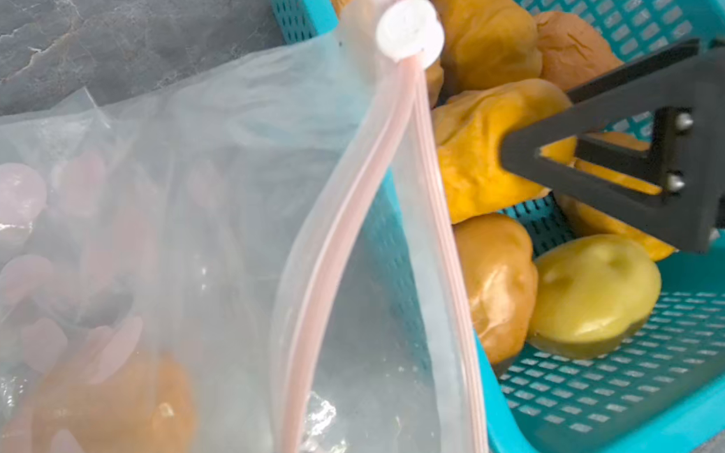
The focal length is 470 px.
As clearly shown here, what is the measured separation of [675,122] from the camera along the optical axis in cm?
19.2

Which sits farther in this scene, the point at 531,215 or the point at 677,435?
the point at 531,215

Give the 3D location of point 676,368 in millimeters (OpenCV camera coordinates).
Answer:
(144, 62, 247)

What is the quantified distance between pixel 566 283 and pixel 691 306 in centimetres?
9.0

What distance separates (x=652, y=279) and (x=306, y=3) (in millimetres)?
227

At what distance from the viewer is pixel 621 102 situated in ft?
0.636

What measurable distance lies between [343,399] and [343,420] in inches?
0.41

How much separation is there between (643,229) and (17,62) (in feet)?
1.095

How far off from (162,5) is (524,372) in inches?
12.30

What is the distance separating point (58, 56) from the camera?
0.264m

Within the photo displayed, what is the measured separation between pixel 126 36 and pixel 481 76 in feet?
0.761

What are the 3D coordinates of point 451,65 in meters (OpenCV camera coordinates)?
(0.056, -0.100, 0.324)

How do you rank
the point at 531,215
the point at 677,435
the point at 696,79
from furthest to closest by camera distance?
the point at 531,215
the point at 677,435
the point at 696,79

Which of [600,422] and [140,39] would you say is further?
[140,39]

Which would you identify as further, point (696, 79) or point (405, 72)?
point (696, 79)

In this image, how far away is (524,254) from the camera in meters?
0.262

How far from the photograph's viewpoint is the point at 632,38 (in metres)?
0.348

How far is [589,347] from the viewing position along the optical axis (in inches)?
10.54

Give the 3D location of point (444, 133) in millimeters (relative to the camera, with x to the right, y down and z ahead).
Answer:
(38, -43, 243)

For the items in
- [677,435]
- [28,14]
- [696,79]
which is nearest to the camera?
[696,79]

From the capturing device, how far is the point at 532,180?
22.2 cm

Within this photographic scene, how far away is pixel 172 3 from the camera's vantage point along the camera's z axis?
0.304m

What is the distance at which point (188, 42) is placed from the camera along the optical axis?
30.0 centimetres
